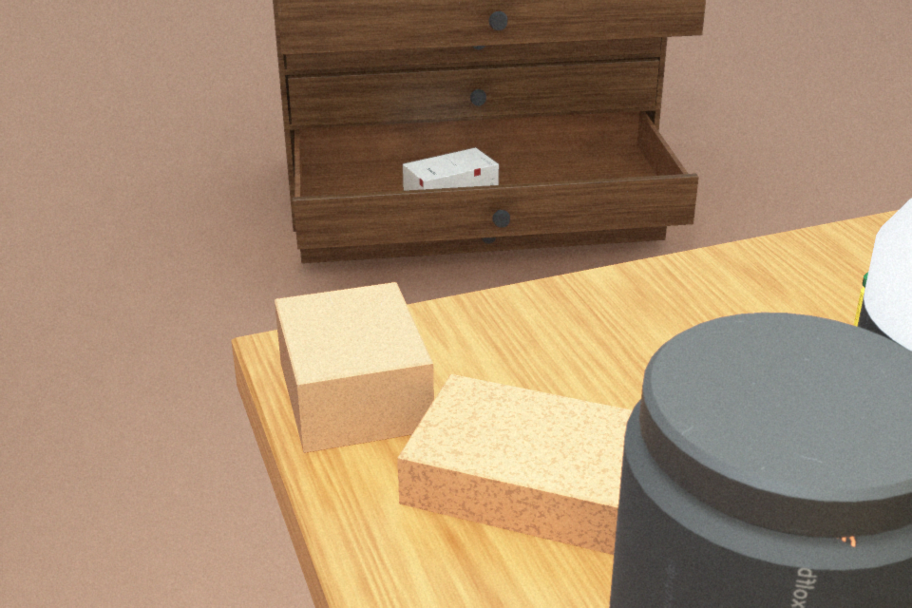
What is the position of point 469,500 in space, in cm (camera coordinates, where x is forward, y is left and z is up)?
(42.1, -0.5, -7.2)

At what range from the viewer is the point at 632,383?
0.50 m

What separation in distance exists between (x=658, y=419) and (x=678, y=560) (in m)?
0.04

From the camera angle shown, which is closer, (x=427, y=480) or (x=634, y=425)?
(x=634, y=425)

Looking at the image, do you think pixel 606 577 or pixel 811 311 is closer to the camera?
pixel 606 577

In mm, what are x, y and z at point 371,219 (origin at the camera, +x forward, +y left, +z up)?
(1775, 129, 129)

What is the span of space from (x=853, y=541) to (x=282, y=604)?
3.618 ft

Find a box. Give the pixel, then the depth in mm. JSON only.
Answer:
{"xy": [353, 366], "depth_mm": 453}

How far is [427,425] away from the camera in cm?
43.9

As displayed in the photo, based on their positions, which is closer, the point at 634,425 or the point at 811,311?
the point at 634,425

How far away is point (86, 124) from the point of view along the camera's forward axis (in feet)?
8.20

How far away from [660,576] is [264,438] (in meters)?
0.23

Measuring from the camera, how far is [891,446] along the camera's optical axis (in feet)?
0.92

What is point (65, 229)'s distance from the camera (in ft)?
6.83

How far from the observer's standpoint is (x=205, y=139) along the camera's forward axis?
2.43 metres

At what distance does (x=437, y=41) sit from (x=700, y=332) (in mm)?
1433

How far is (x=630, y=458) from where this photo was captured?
30.7 centimetres

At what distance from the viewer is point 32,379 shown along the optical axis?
5.513 feet
